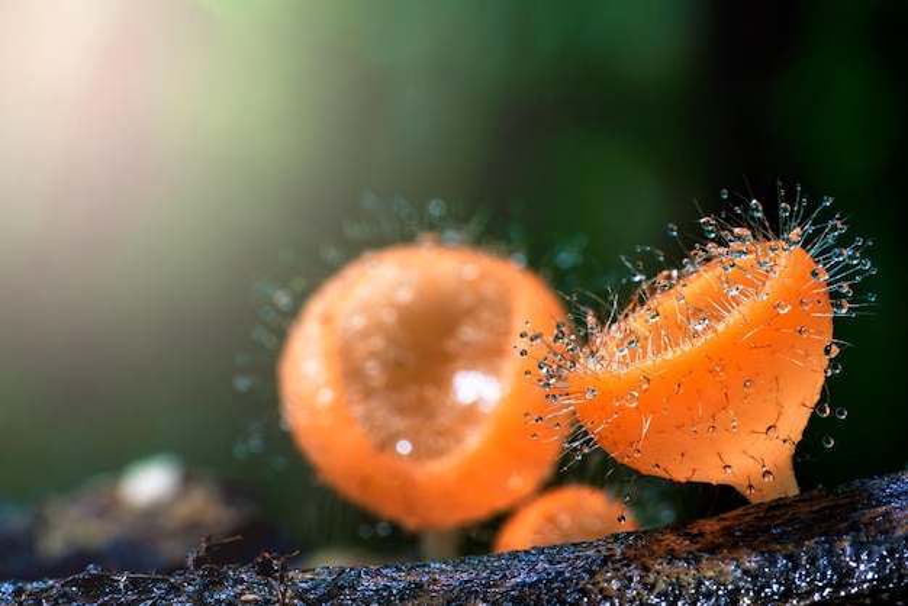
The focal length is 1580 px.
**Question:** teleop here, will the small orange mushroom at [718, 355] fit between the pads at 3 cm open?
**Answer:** yes

